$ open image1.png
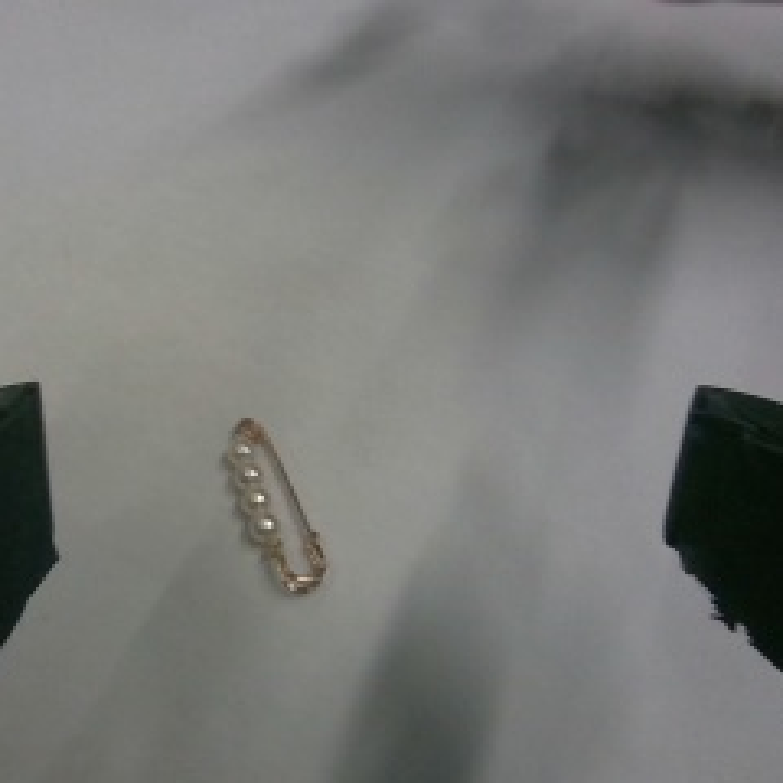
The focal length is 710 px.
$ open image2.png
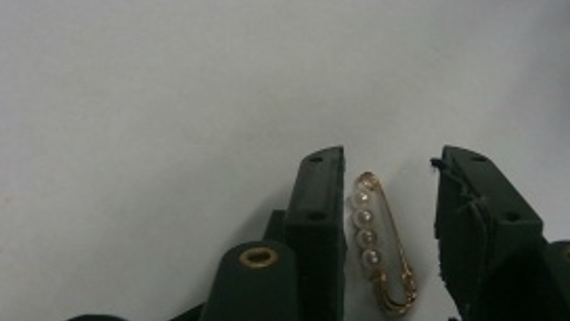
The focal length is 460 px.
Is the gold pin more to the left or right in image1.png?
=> Left.
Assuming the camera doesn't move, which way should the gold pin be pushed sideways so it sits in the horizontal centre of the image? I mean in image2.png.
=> Left.
